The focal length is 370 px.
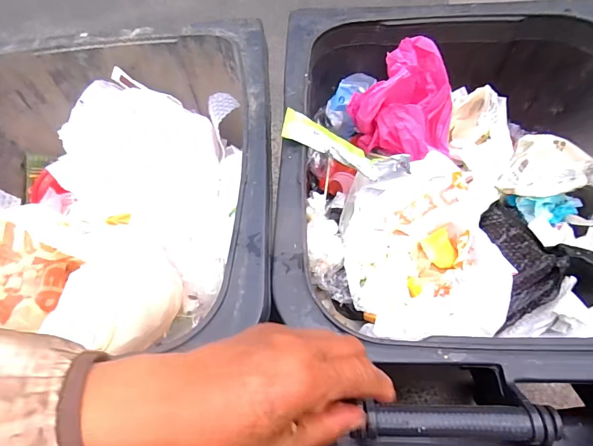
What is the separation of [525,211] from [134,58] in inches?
28.69

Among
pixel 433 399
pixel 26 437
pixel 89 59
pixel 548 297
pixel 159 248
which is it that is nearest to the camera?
pixel 26 437

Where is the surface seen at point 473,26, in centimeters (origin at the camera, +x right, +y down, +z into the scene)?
(30.4, -33.7, 63.7)

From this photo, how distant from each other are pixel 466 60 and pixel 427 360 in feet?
1.87

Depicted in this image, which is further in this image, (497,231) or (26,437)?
(497,231)

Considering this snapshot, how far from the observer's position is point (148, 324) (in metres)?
0.44

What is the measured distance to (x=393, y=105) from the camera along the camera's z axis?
23.30 inches

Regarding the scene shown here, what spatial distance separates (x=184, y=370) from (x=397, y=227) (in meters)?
0.43

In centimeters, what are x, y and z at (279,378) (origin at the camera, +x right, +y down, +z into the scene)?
(-0.8, 7.8, 18.6)

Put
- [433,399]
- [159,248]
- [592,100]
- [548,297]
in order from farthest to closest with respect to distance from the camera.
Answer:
[433,399]
[592,100]
[159,248]
[548,297]

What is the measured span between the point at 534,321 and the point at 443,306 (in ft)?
0.35

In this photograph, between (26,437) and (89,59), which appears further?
(89,59)

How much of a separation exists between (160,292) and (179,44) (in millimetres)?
440

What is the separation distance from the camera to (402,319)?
48.6 cm

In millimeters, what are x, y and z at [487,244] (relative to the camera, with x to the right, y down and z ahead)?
(276, 31, 537)

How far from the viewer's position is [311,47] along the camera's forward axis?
2.006 feet

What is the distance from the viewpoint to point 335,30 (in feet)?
2.11

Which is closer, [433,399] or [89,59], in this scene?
[89,59]

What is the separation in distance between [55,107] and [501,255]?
85.9 centimetres

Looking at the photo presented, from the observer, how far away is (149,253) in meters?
0.52

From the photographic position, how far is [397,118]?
59.1 cm

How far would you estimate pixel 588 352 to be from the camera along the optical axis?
36.1 cm

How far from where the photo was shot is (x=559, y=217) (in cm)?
57.7
